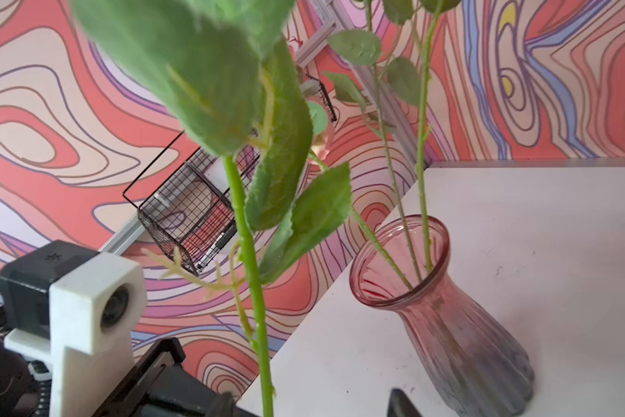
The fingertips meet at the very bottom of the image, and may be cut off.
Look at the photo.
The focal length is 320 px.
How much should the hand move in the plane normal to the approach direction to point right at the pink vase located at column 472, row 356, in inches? Shift 6.3 in right and 5.8 in down.
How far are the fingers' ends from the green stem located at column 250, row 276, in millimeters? Close to 45 mm.
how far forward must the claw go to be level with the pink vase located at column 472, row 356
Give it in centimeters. 15.0 cm forward.
